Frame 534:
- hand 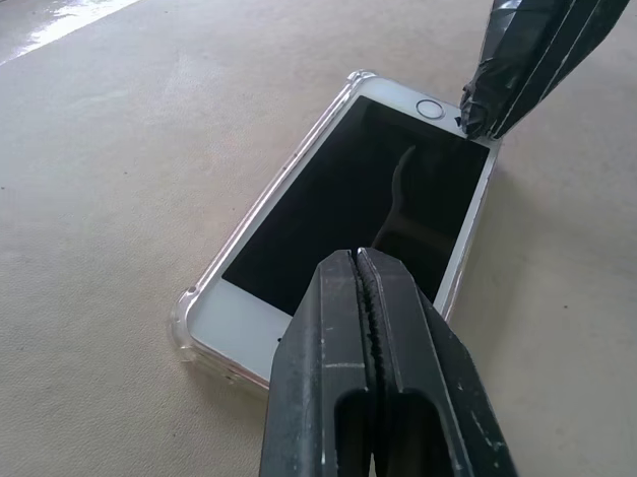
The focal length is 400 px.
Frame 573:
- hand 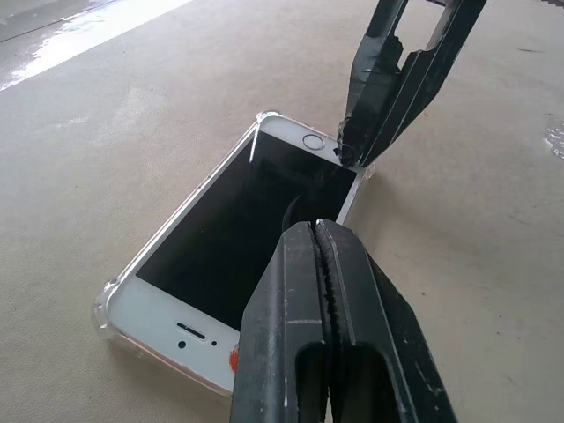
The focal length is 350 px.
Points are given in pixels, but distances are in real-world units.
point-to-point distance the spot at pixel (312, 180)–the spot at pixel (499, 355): 9.7 cm
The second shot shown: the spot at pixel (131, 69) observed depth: 19.7 cm
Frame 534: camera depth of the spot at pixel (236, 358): 9.4 cm
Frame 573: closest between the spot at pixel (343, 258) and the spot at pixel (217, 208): the spot at pixel (343, 258)
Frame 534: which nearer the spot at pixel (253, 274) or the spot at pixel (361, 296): the spot at pixel (361, 296)
